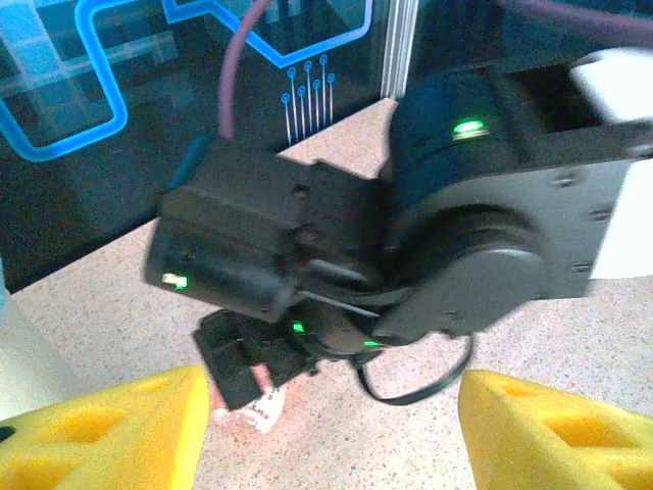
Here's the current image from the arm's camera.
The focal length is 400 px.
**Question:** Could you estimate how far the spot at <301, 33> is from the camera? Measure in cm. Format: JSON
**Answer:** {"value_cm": 63.5}

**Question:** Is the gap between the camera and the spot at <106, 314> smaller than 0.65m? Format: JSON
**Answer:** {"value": true}

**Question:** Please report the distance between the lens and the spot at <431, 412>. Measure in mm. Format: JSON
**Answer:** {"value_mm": 409}

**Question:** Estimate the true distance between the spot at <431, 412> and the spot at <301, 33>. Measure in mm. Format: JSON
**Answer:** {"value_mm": 581}

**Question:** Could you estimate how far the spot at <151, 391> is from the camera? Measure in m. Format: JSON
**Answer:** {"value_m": 0.077}

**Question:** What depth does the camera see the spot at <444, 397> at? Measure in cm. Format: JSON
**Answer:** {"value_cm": 42.0}

